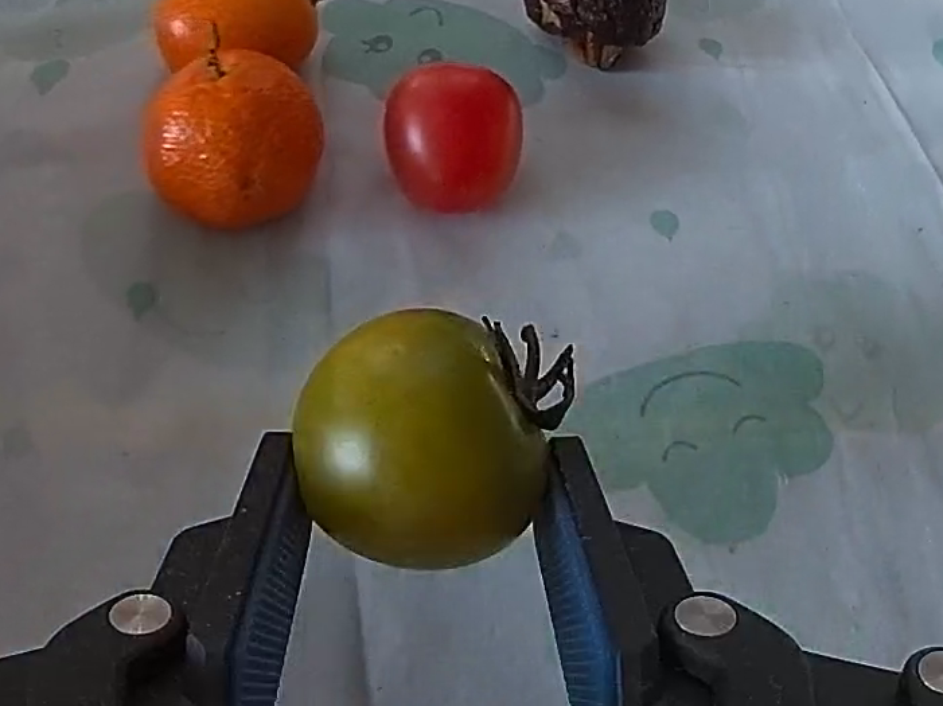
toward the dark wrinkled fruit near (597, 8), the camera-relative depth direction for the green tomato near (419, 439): farther
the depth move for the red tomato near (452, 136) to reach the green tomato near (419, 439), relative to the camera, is closer
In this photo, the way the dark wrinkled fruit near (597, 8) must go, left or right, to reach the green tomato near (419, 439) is left.
